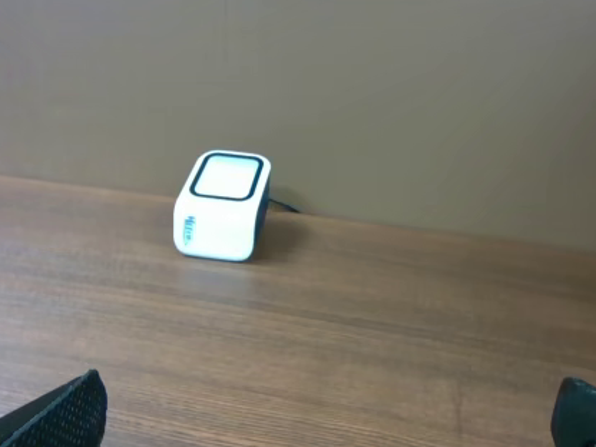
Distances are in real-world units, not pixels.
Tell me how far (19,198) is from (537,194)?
0.679 meters

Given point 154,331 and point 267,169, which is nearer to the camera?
point 154,331

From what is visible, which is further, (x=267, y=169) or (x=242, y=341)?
(x=267, y=169)

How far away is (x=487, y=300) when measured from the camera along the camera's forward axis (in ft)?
1.549

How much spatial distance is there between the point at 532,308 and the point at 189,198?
37.8cm

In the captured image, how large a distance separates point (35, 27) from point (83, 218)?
0.251 metres

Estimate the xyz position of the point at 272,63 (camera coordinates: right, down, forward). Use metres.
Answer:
(-0.029, -0.195, 0.573)

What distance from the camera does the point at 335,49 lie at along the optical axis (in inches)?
21.73

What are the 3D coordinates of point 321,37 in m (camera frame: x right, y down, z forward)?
(0.029, -0.219, 0.550)

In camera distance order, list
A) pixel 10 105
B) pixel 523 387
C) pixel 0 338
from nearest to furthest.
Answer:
pixel 523 387, pixel 0 338, pixel 10 105

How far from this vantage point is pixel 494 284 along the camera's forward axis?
0.500 metres

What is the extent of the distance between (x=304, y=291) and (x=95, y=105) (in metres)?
0.396

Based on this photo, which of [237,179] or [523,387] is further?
[237,179]

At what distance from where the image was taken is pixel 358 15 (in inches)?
20.94

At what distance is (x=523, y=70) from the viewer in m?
0.521

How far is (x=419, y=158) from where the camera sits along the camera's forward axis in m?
0.586

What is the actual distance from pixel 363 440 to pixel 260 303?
0.577ft

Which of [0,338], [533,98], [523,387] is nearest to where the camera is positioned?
[523,387]

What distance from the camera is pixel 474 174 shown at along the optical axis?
22.82 inches

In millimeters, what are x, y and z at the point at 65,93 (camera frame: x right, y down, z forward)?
(-309, -173, 641)

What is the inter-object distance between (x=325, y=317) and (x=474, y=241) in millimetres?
273

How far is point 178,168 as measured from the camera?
0.655m

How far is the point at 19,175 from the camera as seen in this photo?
0.707m
